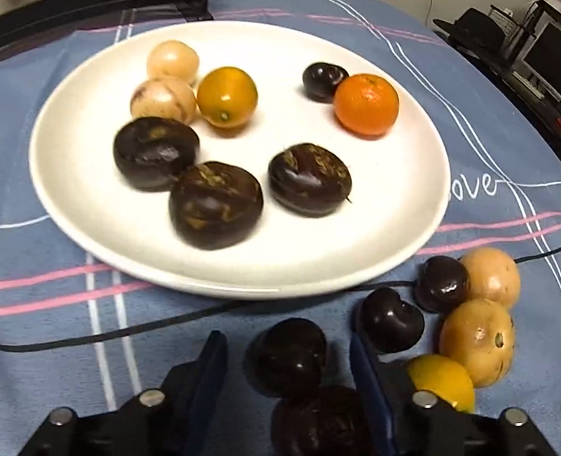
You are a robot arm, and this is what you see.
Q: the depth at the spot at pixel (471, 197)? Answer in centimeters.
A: about 21.5 centimeters
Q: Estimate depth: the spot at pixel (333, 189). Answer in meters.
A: about 0.155 meters
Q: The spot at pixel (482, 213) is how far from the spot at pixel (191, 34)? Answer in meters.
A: about 0.276 meters
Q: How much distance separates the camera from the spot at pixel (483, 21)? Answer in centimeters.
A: about 81.0 centimeters
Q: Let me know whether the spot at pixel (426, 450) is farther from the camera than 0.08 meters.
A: no
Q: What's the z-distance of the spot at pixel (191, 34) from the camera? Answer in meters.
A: about 0.229 meters
